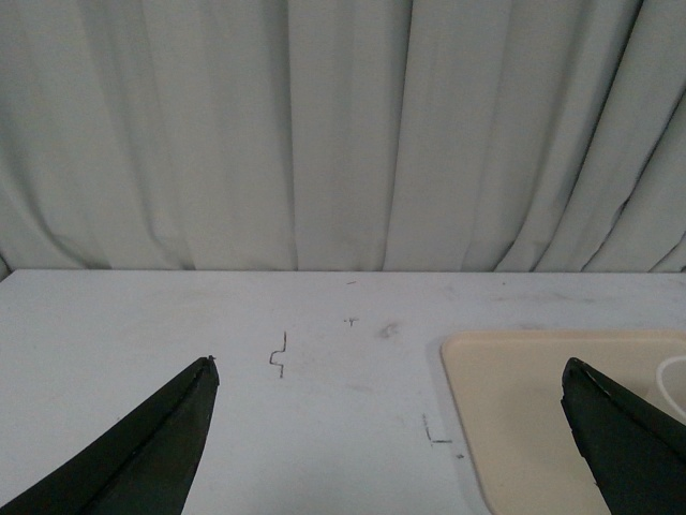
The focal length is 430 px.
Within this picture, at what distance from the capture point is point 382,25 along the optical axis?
0.412 m

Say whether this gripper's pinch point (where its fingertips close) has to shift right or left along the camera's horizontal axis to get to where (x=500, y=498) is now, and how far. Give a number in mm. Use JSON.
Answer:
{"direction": "right", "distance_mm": 112}

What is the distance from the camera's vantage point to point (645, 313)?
539 millimetres

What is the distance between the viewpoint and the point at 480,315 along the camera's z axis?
0.528m

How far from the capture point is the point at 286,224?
55.1cm

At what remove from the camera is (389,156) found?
1.618 ft

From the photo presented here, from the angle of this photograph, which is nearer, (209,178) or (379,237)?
(209,178)

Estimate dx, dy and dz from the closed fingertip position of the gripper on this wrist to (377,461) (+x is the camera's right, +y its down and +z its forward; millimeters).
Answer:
(20, 143, 253)

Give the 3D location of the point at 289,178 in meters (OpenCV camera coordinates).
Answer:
(-0.063, -0.102, 0.512)

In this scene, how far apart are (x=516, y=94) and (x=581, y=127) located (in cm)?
8.4

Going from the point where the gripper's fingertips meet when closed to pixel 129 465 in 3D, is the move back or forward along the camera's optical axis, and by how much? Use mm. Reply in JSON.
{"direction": "back", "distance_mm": 35}

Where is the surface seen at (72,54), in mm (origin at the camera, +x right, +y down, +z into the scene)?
(-268, -208, 420)

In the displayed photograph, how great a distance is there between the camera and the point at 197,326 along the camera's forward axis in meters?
0.503

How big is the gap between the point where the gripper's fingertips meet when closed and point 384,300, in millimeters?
454

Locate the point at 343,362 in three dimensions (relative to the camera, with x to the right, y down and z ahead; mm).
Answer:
(1, 104, 455)

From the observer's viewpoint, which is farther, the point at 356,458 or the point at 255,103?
the point at 255,103

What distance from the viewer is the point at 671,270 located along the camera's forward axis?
620 millimetres

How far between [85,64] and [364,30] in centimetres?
28.2

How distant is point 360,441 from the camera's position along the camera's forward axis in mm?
372

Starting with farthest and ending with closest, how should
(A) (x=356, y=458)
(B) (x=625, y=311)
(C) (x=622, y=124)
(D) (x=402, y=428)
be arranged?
(B) (x=625, y=311) → (C) (x=622, y=124) → (D) (x=402, y=428) → (A) (x=356, y=458)

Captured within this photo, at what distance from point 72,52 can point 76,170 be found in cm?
13.1

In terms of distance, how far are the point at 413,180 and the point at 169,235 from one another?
0.323 meters

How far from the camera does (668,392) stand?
34.8 centimetres

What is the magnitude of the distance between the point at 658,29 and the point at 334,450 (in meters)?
0.501

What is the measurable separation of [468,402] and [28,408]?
41.5 cm

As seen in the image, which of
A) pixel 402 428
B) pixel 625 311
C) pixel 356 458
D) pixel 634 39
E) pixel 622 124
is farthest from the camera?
pixel 625 311
